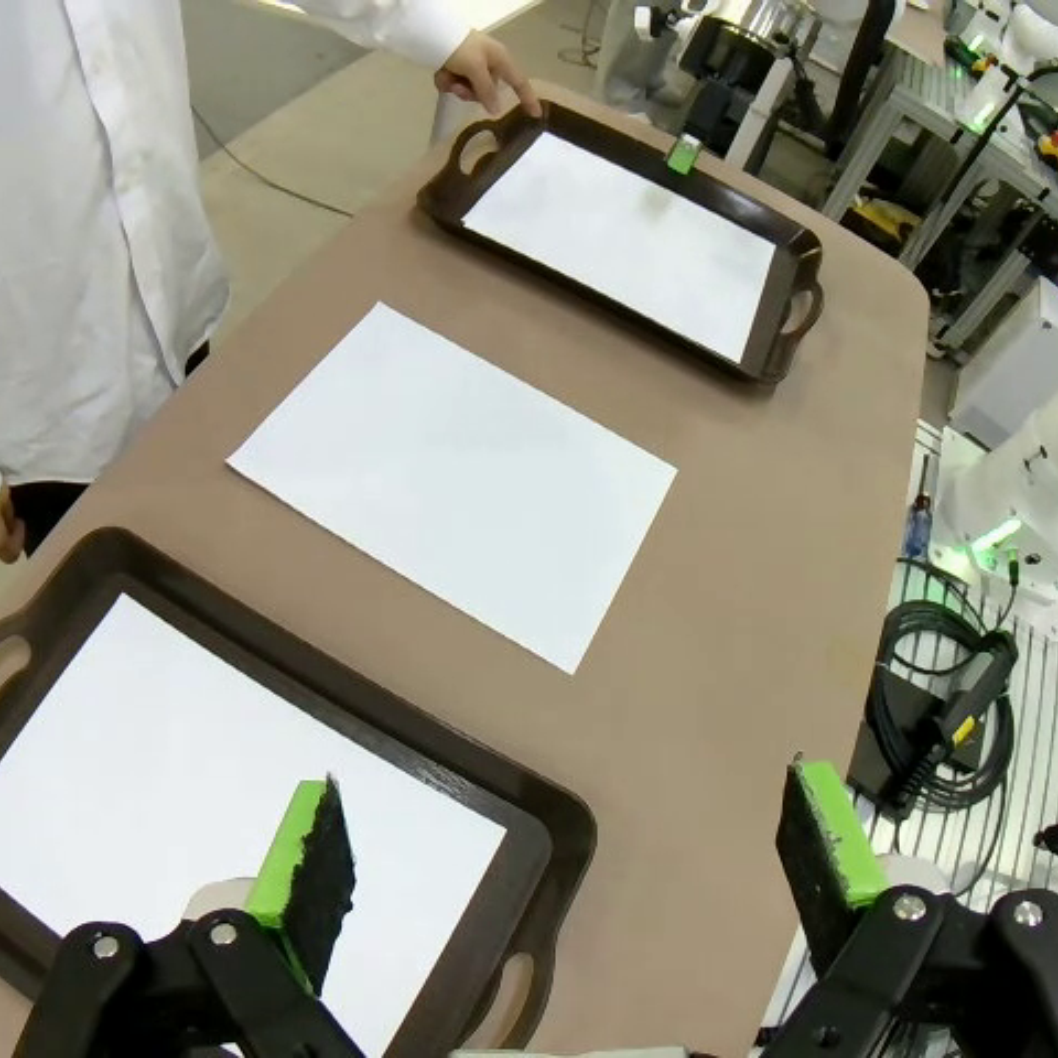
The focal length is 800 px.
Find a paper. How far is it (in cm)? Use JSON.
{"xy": [466, 479], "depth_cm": 60.4}
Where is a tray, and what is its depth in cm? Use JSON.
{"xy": [525, 893], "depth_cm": 46.6}
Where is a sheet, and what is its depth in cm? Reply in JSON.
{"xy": [677, 263], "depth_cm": 78.3}
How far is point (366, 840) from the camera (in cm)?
45.9
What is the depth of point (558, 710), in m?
0.534
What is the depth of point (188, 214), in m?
0.606
